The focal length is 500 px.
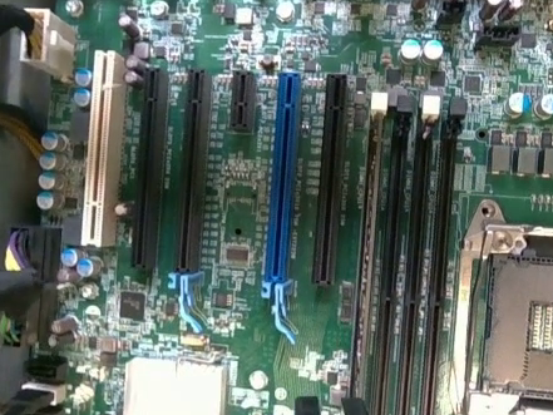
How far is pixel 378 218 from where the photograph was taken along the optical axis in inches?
8.37

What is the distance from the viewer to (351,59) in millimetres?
220

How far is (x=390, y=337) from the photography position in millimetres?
210

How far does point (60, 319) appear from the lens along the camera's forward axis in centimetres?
22.6

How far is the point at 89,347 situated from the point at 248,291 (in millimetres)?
81

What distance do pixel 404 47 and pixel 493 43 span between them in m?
0.037

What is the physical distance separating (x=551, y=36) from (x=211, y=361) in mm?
205

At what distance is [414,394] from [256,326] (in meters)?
0.075

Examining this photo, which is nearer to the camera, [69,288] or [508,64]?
[508,64]

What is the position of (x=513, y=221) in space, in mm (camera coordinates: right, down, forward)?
(101, 6, 207)

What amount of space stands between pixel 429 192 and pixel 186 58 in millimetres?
125

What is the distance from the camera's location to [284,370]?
218mm

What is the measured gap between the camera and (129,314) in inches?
9.00

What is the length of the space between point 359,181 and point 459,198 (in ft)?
0.143

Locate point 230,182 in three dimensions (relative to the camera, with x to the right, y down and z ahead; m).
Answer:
(-0.021, -0.011, 0.225)

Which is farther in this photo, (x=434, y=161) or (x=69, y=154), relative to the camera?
(x=69, y=154)

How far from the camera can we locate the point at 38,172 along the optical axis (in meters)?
0.240

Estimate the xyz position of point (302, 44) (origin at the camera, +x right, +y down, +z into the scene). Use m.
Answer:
(0.012, -0.073, 0.223)

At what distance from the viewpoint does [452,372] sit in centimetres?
20.6

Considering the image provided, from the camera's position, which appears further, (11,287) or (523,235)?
(523,235)

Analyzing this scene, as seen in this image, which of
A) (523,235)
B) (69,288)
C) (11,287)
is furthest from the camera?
(69,288)

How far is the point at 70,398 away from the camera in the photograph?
0.232 meters

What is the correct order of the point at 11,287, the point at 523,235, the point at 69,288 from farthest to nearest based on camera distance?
1. the point at 69,288
2. the point at 523,235
3. the point at 11,287
